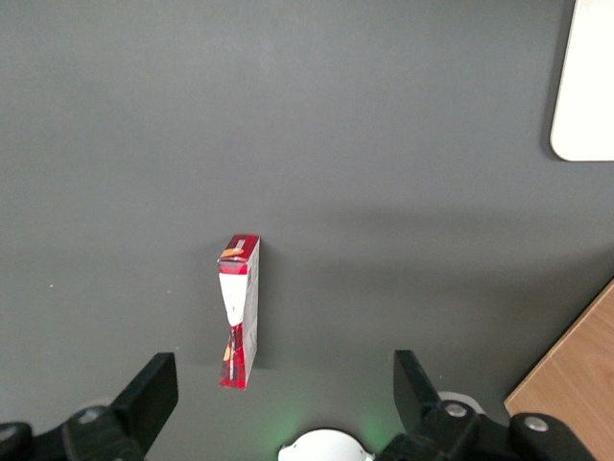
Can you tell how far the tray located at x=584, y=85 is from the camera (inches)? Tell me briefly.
Maybe 18.9 in.
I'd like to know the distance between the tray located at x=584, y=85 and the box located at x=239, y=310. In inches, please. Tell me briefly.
Close to 21.4 in.
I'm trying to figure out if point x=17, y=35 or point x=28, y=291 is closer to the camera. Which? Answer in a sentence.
Point x=17, y=35 is the nearer one.
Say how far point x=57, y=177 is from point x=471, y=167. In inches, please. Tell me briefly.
Looks like 24.6 in.
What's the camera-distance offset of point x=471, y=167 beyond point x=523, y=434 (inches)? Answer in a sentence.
My estimate is 17.1 in.
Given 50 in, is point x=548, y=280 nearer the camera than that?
Yes.
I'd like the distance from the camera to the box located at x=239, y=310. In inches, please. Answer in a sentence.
I'd estimate 20.0 in.
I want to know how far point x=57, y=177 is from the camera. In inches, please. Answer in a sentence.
I'd say 22.6 in.
